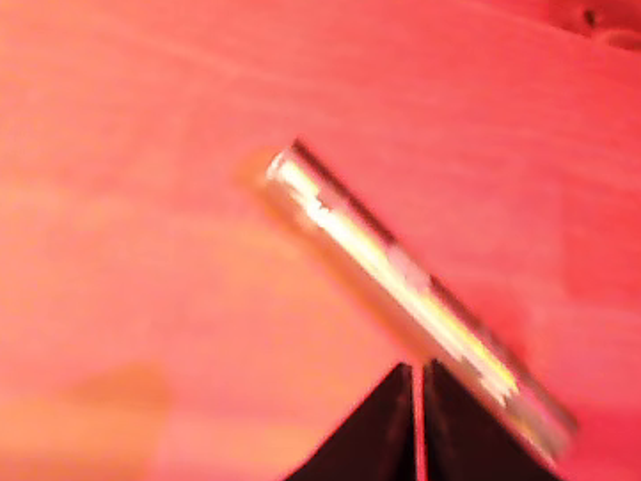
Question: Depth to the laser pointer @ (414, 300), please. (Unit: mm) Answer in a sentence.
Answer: The laser pointer @ (414, 300) appears at a camera distance of 212 millimeters.

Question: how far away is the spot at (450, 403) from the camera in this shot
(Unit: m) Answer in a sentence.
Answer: The spot at (450, 403) appears at a camera distance of 0.113 meters.

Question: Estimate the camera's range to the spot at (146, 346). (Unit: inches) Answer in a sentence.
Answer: From where the picture was taken, the spot at (146, 346) is about 8.0 inches away.

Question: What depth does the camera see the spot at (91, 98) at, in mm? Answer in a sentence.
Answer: Along the camera's viewing axis, the spot at (91, 98) is 214 millimeters out.

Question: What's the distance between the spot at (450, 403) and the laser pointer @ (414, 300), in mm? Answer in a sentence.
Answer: Going straight from the spot at (450, 403) to the laser pointer @ (414, 300) covers 99 millimeters.

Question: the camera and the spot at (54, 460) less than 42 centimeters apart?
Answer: yep

